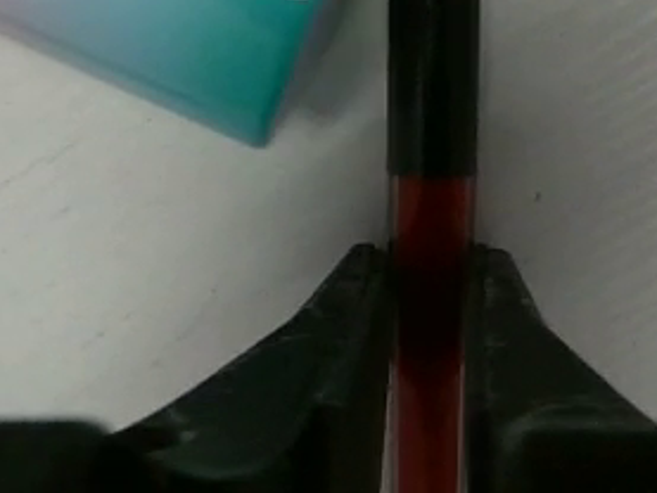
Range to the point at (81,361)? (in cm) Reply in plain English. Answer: Roughly 16.5 centimetres from the viewpoint.
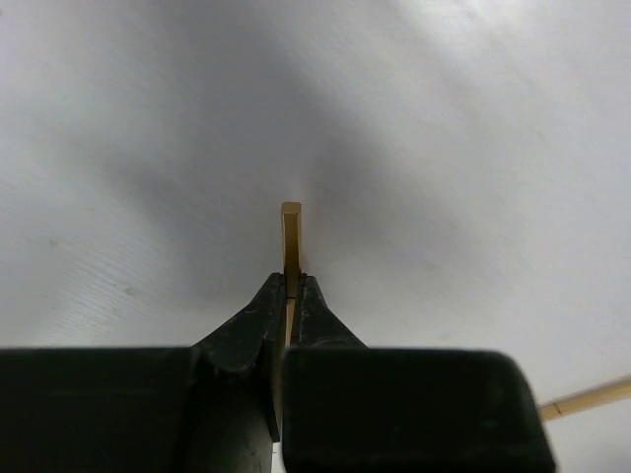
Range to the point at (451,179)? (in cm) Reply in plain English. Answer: Roughly 12.8 centimetres from the viewpoint.
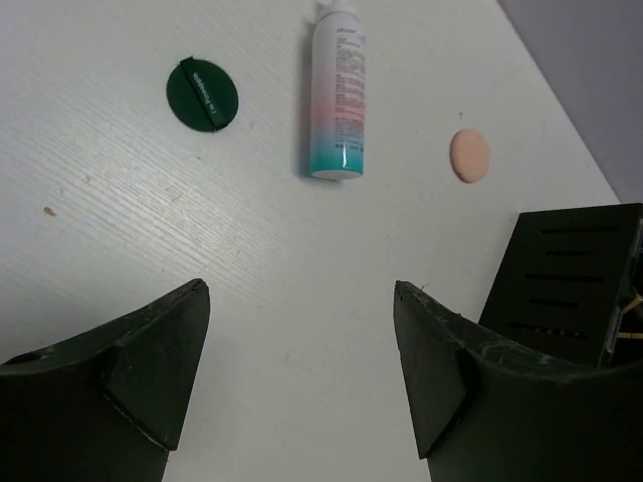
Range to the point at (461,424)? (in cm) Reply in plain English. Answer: Roughly 8.0 centimetres from the viewpoint.
